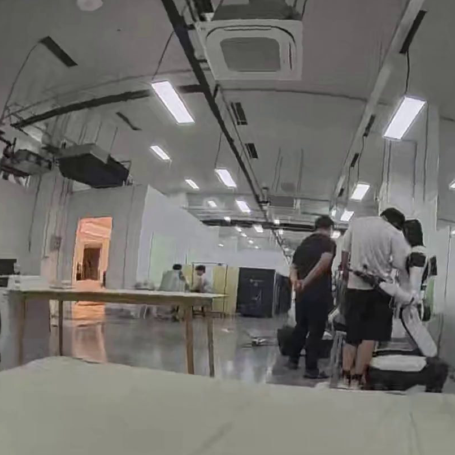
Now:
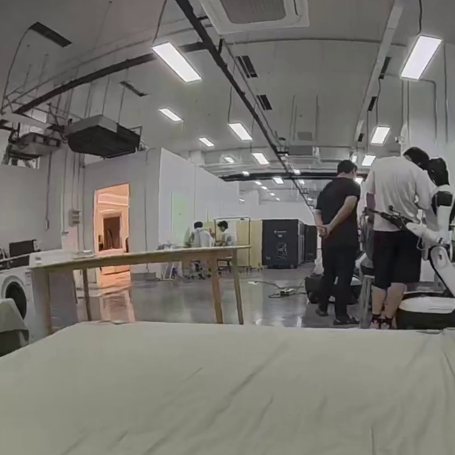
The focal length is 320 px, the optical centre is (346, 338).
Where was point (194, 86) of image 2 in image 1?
[186, 128]
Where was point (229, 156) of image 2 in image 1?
[212, 200]
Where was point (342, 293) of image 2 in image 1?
[313, 347]
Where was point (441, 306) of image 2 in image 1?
[411, 364]
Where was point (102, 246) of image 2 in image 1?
[80, 276]
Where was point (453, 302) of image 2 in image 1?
[422, 360]
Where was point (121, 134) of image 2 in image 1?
[111, 166]
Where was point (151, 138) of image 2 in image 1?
[139, 173]
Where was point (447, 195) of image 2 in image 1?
[420, 256]
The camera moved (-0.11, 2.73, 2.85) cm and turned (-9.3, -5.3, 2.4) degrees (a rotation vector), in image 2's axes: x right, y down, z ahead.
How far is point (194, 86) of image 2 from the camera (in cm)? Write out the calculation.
Match in image 1: (186, 128)
Lens distortion: too large to triangulate
Depth ≈ 537.6 cm
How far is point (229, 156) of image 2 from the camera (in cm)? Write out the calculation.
Match in image 1: (212, 200)
Lens distortion: too large to triangulate
Depth ≈ 716.6 cm
